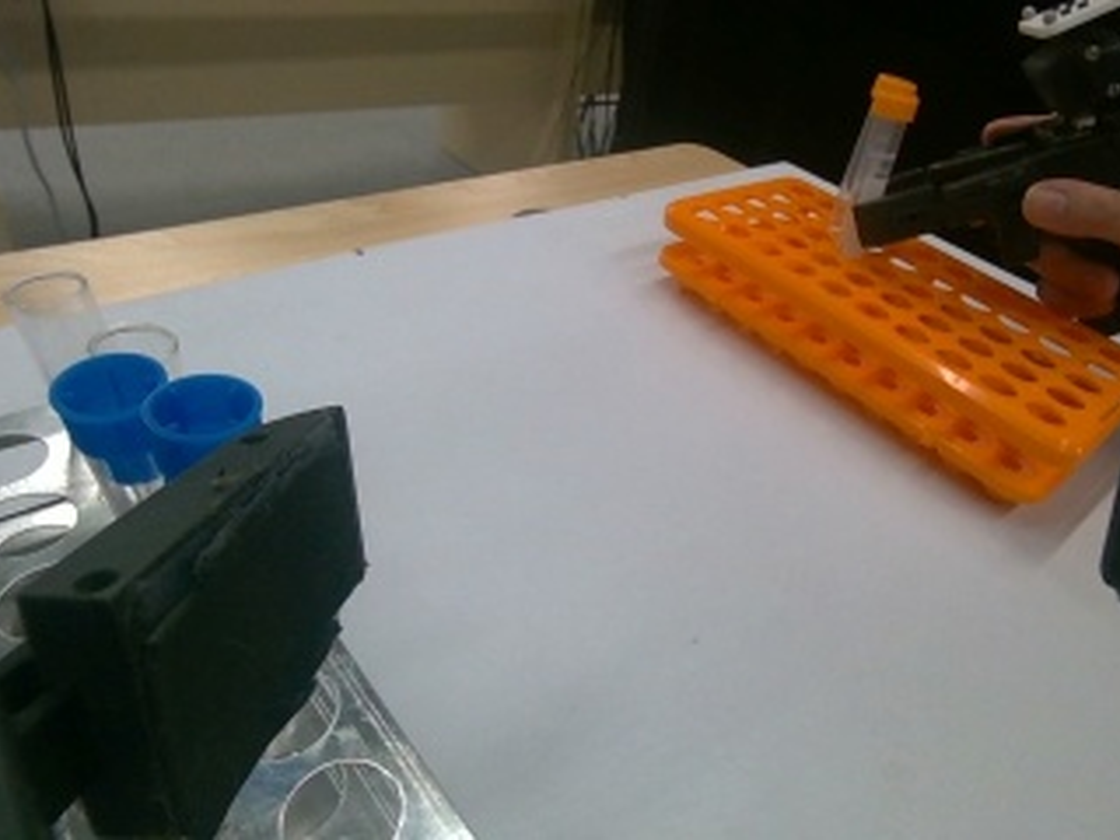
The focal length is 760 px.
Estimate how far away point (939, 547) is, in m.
0.316
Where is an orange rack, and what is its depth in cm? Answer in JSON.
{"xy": [978, 372], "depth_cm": 33.5}
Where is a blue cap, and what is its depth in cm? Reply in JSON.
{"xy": [204, 407], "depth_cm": 12.3}
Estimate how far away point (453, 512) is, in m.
0.280
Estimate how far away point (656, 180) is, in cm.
63.0
